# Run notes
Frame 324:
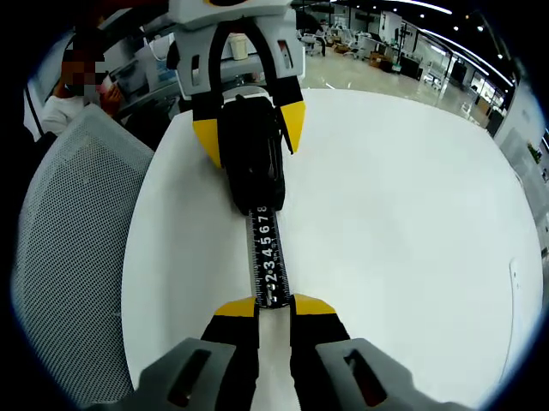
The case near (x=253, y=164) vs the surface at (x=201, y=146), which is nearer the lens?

The case near (x=253, y=164), it seems.

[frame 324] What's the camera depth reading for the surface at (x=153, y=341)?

Maybe 10.9 cm.

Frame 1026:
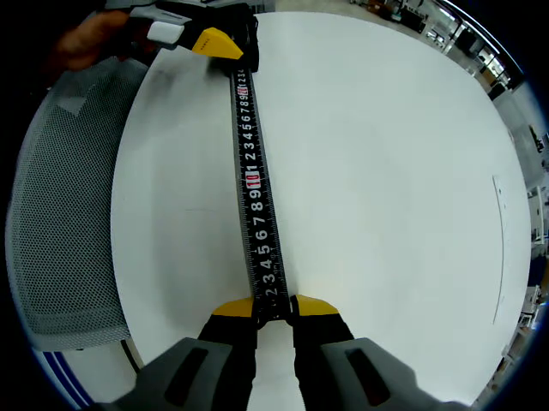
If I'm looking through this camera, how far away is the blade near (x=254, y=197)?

Its depth is about 12.2 cm.

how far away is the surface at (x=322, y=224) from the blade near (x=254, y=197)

Approximately 5.4 cm.

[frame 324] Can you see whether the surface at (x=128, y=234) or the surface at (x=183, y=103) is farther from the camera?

The surface at (x=183, y=103) is further.

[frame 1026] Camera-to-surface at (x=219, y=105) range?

It's about 15.6 cm away.

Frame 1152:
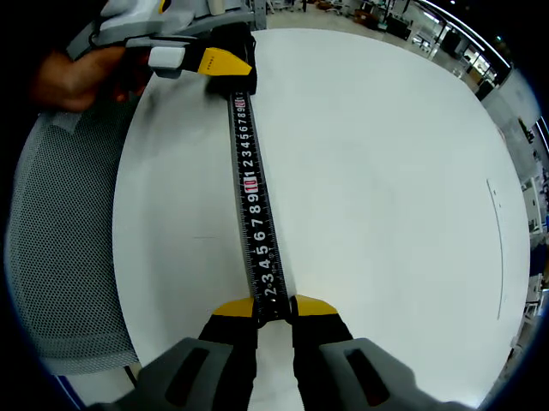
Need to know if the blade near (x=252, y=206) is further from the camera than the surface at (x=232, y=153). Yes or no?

No.

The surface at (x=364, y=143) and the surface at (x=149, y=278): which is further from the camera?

The surface at (x=364, y=143).

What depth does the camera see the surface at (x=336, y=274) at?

13.1 cm from the camera.

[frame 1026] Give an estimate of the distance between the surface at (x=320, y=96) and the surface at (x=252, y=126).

My estimate is 8.3 cm.

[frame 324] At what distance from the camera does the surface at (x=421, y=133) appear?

I'd estimate 23.2 cm.

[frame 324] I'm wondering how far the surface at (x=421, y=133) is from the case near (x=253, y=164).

I get 32.3 cm.

